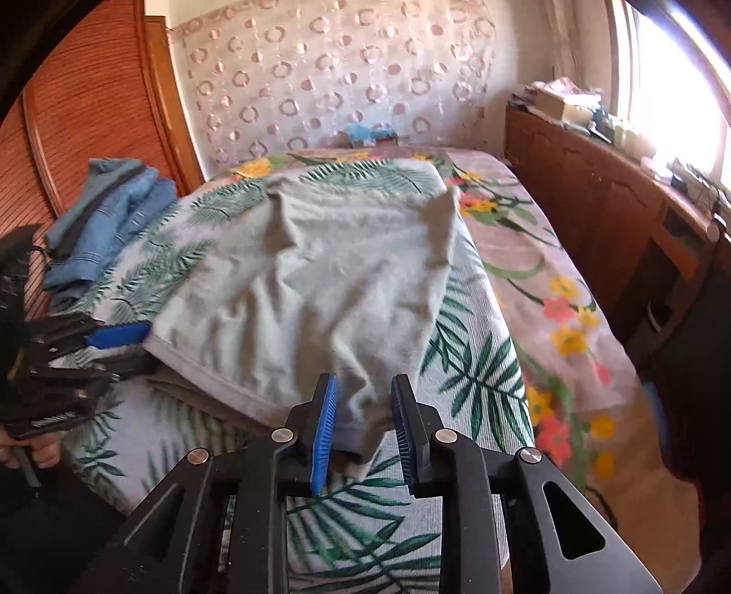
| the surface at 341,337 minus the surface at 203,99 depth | -128.3 cm |
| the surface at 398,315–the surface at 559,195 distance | 150.6 cm |
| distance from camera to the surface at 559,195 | 110.9 cm |
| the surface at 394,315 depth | 16.4 cm |
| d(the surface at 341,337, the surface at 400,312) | 4.0 cm |
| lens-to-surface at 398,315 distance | 16.4 cm |
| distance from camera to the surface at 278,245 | 22.8 cm |
